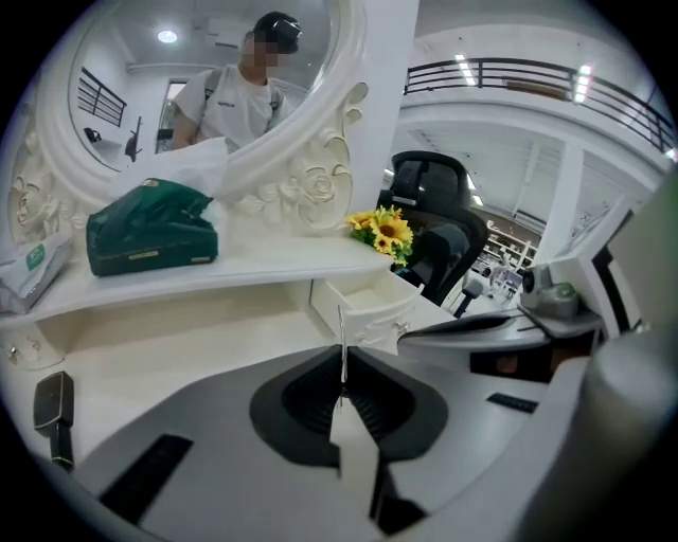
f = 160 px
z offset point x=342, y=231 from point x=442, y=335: 25.6 cm
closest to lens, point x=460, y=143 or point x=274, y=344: Point x=274, y=344
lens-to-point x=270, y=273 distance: 16.5 cm
